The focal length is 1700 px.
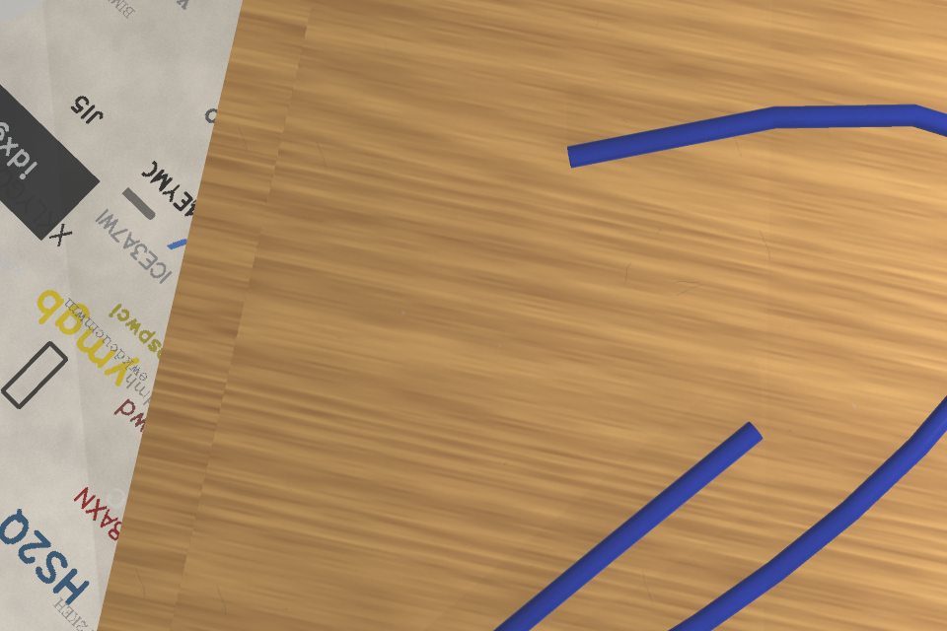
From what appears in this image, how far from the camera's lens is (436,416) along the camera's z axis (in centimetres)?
37.9

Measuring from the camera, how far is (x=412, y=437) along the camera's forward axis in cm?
37.9

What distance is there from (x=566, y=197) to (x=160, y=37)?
57.2 cm

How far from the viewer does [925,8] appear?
0.386 meters

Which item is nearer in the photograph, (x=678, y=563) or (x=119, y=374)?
(x=678, y=563)

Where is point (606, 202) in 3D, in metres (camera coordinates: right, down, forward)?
(0.030, -0.025, 0.383)

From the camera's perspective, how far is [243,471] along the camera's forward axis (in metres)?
0.379

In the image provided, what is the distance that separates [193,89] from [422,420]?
0.563 m

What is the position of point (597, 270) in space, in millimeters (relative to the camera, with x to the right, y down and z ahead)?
(28, -10, 381)

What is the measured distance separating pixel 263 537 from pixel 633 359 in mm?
91

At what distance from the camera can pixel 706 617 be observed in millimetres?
367

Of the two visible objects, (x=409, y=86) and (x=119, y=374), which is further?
(x=119, y=374)

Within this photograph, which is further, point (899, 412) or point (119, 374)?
point (119, 374)

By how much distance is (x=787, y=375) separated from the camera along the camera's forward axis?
377mm

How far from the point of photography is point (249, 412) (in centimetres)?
38.0

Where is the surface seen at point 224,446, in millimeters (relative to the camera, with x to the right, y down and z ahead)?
(-56, 29, 380)

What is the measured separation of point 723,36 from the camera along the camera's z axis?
38.7 cm

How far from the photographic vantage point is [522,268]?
38.2cm

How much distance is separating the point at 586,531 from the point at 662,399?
0.034 m

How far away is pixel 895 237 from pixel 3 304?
0.619 meters

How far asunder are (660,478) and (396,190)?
0.088m
